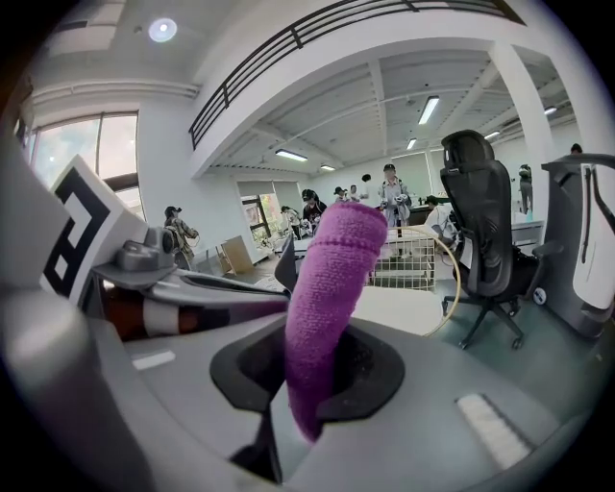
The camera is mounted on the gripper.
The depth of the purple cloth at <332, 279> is 0.2 ft.
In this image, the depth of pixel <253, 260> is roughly 13.1 ft.
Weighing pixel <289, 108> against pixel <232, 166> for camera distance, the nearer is pixel <289, 108>.
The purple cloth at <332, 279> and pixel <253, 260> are 14.1 ft apart.
